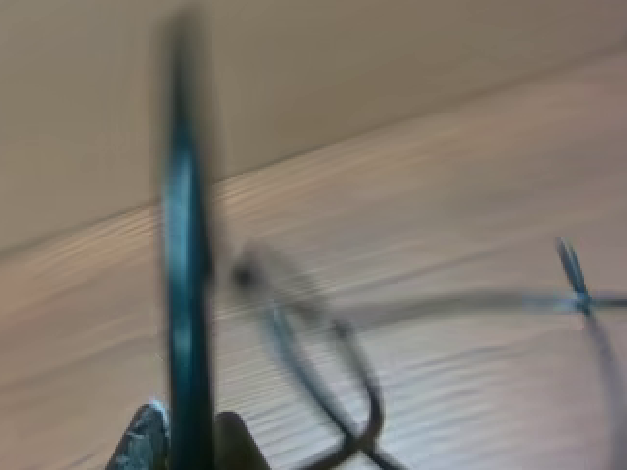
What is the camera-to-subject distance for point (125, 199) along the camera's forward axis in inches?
26.73

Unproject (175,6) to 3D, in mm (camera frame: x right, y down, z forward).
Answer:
(-112, -187, 499)

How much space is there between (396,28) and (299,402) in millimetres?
348

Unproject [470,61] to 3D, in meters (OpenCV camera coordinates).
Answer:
(0.153, -0.173, 0.651)

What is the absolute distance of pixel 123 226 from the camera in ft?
2.267

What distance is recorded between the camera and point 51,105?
1.785 feet

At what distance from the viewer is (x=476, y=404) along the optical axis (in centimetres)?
54.6

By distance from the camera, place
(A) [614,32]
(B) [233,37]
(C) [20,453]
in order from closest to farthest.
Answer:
(B) [233,37]
(C) [20,453]
(A) [614,32]

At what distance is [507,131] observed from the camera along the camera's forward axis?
67.0cm

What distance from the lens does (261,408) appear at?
568 millimetres

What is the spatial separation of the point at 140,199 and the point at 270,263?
171 millimetres

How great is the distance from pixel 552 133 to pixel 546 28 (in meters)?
0.101

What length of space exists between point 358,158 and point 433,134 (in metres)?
0.080

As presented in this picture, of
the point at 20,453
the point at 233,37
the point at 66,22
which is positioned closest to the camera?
the point at 66,22

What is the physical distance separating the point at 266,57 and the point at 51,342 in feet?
1.202

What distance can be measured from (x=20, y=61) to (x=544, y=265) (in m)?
0.489

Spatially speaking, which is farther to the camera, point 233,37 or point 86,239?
point 86,239

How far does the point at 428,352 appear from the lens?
0.572 meters

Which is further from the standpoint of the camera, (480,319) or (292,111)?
(292,111)

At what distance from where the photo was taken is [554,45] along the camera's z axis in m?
0.667

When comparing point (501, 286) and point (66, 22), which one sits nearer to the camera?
point (66, 22)

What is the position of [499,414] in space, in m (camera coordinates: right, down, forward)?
(0.145, 0.143, 0.539)

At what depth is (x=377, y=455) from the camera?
1.759ft
